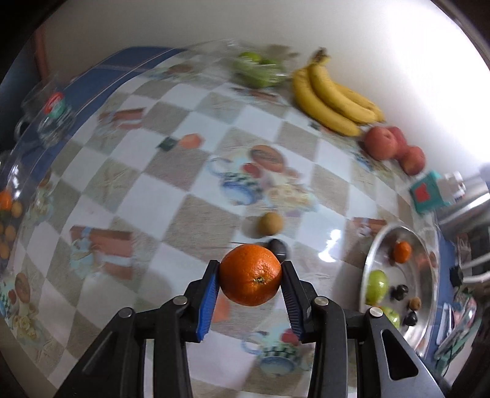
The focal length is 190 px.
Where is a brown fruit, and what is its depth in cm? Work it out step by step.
Pixel: (270, 223)
Edges: (257, 224), (283, 223)
Size in the image = √((283 - 257)² + (224 - 223)²) = 26 px
Physical size ≈ 2.6 cm
Distance from the camera = focal length · physical size / size in the image = 190 · 2.6 / 26 = 19.0 cm
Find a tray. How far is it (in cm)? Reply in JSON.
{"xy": [372, 254], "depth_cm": 18.8}
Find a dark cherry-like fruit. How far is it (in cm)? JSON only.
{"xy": [279, 248], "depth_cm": 18.0}
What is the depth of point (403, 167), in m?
0.333
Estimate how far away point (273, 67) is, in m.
0.278
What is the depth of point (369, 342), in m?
0.050
